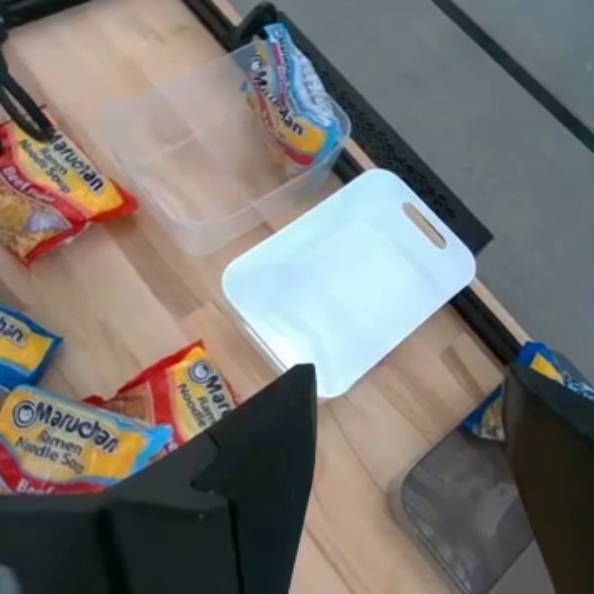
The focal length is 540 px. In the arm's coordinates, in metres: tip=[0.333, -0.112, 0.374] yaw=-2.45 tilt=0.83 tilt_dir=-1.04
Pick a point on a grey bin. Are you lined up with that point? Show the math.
Grey bin: pixel (464, 493)
Where the gripper would land, going straight down: (295, 515)
Error right in the picture: about 0.149 m
Error up in the picture: about 0.020 m
Picture right, in the arm's axes = (cos(yaw), sin(yaw)) = (cos(-2.45), sin(-2.45)) = (-0.770, -0.638)
Picture up, in the arm's axes = (-sin(yaw), cos(yaw)) = (0.638, -0.770)
Move = error right * picture right + error up * picture up = 0.149 * (-0.770, -0.638) + 0.020 * (0.638, -0.770) = (-0.102, -0.110) m
Goal = tip + move = (0.333, -0.112) + (-0.102, -0.110) = (0.231, -0.222) m
Distance to move = sqrt((-0.102)^2 + (-0.110)^2) = 0.150 m
Lined up (within 0.02 m)? 0.150 >= 0.02, so no
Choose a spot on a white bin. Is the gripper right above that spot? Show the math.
White bin: pixel (354, 281)
Where the gripper would land, going straight down: (295, 515)
Error right in the picture: about 0.040 m
Error up in the picture: about 0.196 m
Picture right, in the arm's axes = (cos(yaw), sin(yaw)) = (cos(-2.45), sin(-2.45)) = (-0.770, -0.638)
Picture up, in the arm's axes = (-sin(yaw), cos(yaw)) = (0.638, -0.770)
Move = error right * picture right + error up * picture up = 0.040 * (-0.770, -0.638) + 0.196 * (0.638, -0.770) = (0.094, -0.176) m
Goal = tip + move = (0.333, -0.112) + (0.094, -0.176) = (0.427, -0.288) m
Distance to move = sqrt(0.094^2 + (-0.176)^2) = 0.200 m
Lined up (within 0.02 m)? 0.200 >= 0.02, so no
